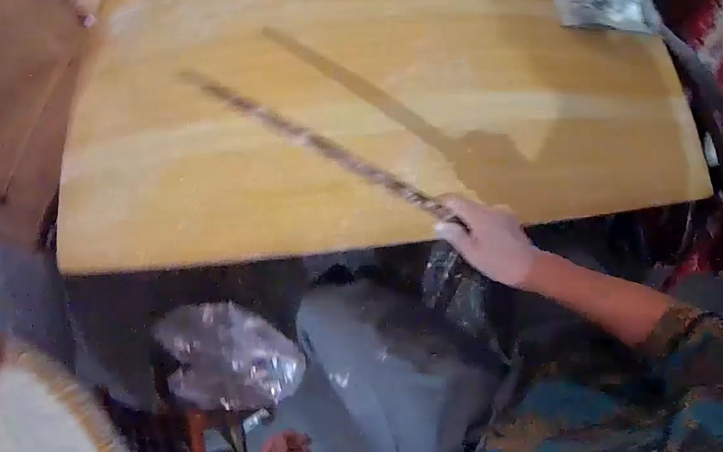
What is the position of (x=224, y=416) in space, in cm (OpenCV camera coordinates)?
(-37.3, 51.2, 92.6)

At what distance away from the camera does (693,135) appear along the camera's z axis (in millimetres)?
542

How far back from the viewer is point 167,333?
0.878 m

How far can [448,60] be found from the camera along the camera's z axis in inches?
22.10

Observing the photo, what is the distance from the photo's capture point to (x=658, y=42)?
0.561 meters

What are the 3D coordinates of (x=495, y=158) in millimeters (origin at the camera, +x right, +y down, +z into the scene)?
(189, -95, 528)

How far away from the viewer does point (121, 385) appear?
881 mm

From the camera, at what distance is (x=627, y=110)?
543mm

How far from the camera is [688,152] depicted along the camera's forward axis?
535 millimetres

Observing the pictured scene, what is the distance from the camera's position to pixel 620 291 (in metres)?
0.329

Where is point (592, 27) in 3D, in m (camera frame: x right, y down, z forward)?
(0.411, -0.354, 0.552)

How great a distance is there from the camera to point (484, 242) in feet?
1.336
